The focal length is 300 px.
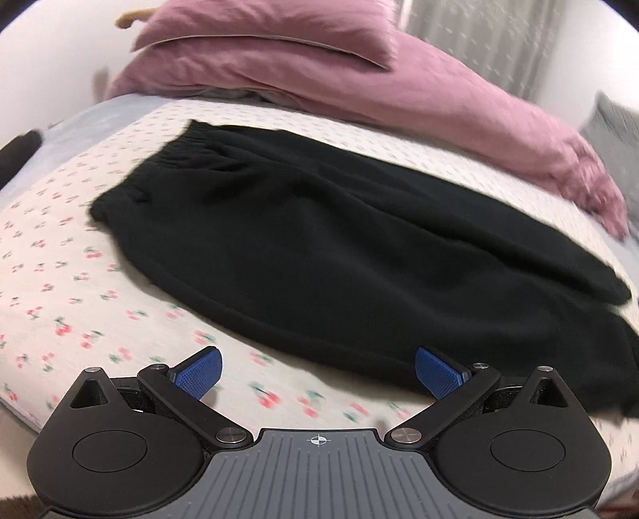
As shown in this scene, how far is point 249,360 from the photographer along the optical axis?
18.3 centimetres

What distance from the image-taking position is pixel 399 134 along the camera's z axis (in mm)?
651

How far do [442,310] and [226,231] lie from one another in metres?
0.195

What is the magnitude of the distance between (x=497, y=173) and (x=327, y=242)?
26.05 inches

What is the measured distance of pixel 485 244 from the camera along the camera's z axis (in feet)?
1.035

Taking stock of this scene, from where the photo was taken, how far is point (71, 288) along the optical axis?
0.181 metres

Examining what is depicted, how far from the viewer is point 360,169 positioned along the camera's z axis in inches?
16.28

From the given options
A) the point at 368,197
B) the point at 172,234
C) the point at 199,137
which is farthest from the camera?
the point at 199,137

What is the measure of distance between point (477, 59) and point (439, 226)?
2491 millimetres

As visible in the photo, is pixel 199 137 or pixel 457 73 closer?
pixel 199 137

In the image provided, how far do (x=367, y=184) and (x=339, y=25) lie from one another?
0.475 m

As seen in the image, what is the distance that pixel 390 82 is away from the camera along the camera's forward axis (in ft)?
1.891

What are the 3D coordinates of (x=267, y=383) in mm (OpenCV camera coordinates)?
(-34, 67, 174)

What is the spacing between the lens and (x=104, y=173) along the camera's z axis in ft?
0.992

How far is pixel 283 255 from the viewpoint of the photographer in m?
0.233

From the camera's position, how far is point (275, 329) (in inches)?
7.56

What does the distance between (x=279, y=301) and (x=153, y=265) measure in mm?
105

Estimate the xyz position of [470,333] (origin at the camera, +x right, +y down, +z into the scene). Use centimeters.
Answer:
(11.7, 4.6, 20.9)

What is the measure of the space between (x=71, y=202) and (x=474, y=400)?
15.85 inches

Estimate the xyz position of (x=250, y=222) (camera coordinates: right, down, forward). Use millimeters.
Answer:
(-62, -46, 251)

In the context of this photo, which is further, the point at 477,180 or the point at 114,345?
the point at 477,180

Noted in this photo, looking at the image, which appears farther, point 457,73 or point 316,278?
point 457,73

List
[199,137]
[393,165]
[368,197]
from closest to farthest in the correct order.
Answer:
[368,197]
[199,137]
[393,165]
